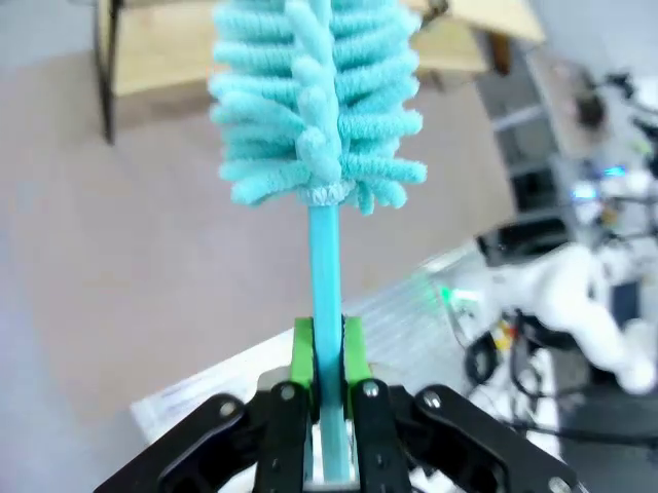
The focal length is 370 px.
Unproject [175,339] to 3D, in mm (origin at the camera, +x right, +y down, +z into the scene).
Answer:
(-243, 137, 541)

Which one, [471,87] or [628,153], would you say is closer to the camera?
[471,87]

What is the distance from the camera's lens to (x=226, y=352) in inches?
22.90

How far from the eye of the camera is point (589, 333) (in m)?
0.759

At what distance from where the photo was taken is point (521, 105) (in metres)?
2.917

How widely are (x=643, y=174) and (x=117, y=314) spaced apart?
6.776 feet

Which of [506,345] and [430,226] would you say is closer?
[430,226]

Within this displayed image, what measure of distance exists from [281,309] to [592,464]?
3173mm

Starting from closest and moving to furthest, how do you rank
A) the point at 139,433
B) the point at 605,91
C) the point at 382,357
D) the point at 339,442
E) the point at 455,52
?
the point at 339,442
the point at 139,433
the point at 455,52
the point at 382,357
the point at 605,91

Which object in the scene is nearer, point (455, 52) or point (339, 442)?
point (339, 442)

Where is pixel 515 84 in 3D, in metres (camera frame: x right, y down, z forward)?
(1.703, -1.540, 2.909)

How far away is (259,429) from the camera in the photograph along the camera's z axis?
9.7 cm

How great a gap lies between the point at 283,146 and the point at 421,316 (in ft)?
3.102

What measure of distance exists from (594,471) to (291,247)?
10.444ft

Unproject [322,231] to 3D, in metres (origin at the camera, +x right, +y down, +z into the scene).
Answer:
(-0.003, -0.007, 0.119)

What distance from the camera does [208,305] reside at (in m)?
0.574

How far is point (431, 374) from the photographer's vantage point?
99.8cm

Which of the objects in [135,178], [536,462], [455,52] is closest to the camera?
[536,462]

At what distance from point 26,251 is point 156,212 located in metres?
0.225

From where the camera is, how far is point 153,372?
0.517 m

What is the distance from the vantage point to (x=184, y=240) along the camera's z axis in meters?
0.564

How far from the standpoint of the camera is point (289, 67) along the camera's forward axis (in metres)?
0.101

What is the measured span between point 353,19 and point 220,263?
0.534m
